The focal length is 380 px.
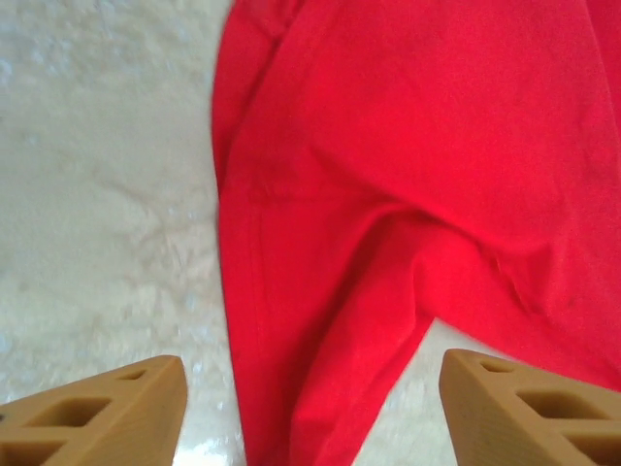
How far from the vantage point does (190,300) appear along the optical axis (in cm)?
17.2

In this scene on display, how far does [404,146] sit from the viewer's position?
0.224 m

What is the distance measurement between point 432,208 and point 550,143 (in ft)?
0.432

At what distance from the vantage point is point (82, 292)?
154mm

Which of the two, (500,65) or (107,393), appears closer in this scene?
(107,393)

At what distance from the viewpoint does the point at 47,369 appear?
0.484 ft

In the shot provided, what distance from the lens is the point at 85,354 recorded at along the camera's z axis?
0.153m

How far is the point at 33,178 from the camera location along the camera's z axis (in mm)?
147

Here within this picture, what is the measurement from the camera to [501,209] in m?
0.250

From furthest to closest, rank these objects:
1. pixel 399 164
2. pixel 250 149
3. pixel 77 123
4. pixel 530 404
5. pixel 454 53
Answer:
pixel 454 53, pixel 399 164, pixel 250 149, pixel 77 123, pixel 530 404

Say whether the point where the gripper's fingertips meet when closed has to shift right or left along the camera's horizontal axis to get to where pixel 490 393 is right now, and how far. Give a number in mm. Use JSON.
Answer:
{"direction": "right", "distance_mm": 33}

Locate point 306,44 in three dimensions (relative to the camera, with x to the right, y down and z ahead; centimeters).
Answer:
(0.0, -9.8, 19.8)

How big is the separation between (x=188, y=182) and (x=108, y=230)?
0.040 m

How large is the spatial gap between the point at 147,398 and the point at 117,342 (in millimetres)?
97

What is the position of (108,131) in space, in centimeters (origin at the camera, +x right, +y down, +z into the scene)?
(-8.4, -4.2, 15.9)

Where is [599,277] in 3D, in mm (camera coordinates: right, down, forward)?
(228, 36, 291)

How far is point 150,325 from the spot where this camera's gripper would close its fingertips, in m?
0.099

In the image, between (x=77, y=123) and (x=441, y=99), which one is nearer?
(x=77, y=123)

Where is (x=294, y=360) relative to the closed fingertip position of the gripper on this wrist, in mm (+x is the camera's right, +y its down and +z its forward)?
(-7, 31, 97)

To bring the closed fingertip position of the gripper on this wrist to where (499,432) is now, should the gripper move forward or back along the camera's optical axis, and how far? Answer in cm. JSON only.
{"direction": "back", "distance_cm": 2.7}

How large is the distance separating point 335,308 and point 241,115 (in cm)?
10.9

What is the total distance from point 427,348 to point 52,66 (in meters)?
0.238

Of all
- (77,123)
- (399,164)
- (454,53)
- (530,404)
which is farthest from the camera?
(454,53)

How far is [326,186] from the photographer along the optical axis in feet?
0.664

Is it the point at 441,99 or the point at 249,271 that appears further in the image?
the point at 441,99

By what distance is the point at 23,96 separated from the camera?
0.147m
